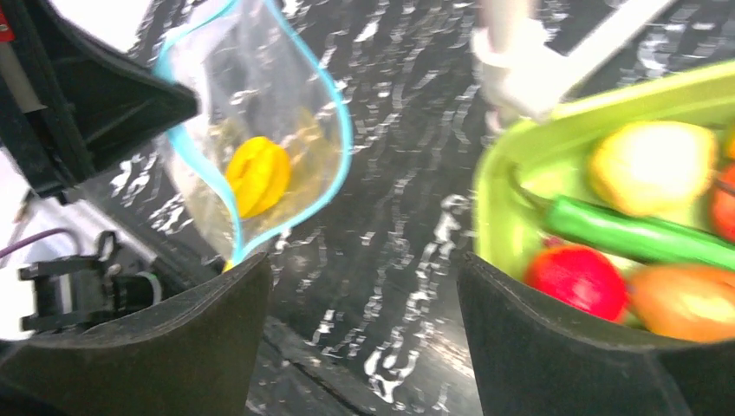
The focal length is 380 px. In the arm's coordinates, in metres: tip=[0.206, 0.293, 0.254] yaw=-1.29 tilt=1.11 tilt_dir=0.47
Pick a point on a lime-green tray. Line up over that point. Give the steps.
Lime-green tray: at (690, 97)
Where the gripper would land: (450, 276)
Gap right in the image ≈ 0.190 m
Gap up in the image ≈ 0.125 m
Image right, in the arm's axes = (cos(yaw), sin(yaw)) = (cos(-1.29), sin(-1.29)) = (0.277, -0.961)
Image up, in the arm's axes = (-sin(yaw), cos(yaw)) = (0.961, 0.277)
Move = gap right × image right + gap up × image up = 0.190 × (0.277, -0.961) + 0.125 × (0.961, 0.277) = (0.173, -0.148) m
New position = tip + move = (0.206, 0.293) + (0.173, -0.148) = (0.379, 0.145) m
Length of the move = √(0.173² + (-0.148)²) = 0.228 m
Lined up before the move (within 0.02 m)? 0.228 ≥ 0.02, so no
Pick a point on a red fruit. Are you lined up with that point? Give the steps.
Red fruit: at (573, 273)
Where the gripper would land: (450, 276)
Gap right in the image ≈ 0.098 m
Gap up in the image ≈ -0.001 m
Image right, in the arm's axes = (cos(yaw), sin(yaw)) = (cos(-1.29), sin(-1.29)) = (0.277, -0.961)
Image up, in the arm's axes = (-sin(yaw), cos(yaw)) = (0.961, 0.277)
Move = gap right × image right + gap up × image up = 0.098 × (0.277, -0.961) + (-0.001) × (0.961, 0.277) = (0.026, -0.094) m
New position = tip + move = (0.206, 0.293) + (0.026, -0.094) = (0.232, 0.199) m
Length of the move = √(0.026² + (-0.094)²) = 0.098 m
Lined up (within 0.02 m)? 0.098 ≥ 0.02, so no
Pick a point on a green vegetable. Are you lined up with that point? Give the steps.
Green vegetable: at (647, 240)
Where the gripper would land: (450, 276)
Gap right in the image ≈ 0.159 m
Gap up in the image ≈ 0.025 m
Image right, in the arm's axes = (cos(yaw), sin(yaw)) = (cos(-1.29), sin(-1.29)) = (0.277, -0.961)
Image up, in the arm's axes = (-sin(yaw), cos(yaw)) = (0.961, 0.277)
Move = gap right × image right + gap up × image up = 0.159 × (0.277, -0.961) + 0.025 × (0.961, 0.277) = (0.068, -0.146) m
New position = tip + move = (0.206, 0.293) + (0.068, -0.146) = (0.274, 0.147) m
Length of the move = √(0.068² + (-0.146)²) = 0.161 m
Lined up (within 0.02 m)? 0.161 ≥ 0.02, so no
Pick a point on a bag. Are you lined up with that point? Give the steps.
Bag: at (249, 93)
Where the gripper would land: (450, 276)
Gap right in the image ≈ -0.241 m
Gap up in the image ≈ 0.236 m
Image right, in the arm's axes = (cos(yaw), sin(yaw)) = (cos(-1.29), sin(-1.29)) = (0.277, -0.961)
Image up, in the arm's axes = (-sin(yaw), cos(yaw)) = (0.961, 0.277)
Move = gap right × image right + gap up × image up = -0.241 × (0.277, -0.961) + 0.236 × (0.961, 0.277) = (0.160, 0.297) m
New position = tip + move = (0.206, 0.293) + (0.160, 0.297) = (0.366, 0.590) m
Length of the move = √(0.160² + 0.297²) = 0.337 m
Lined up (within 0.02 m)? 0.337 ≥ 0.02, so no
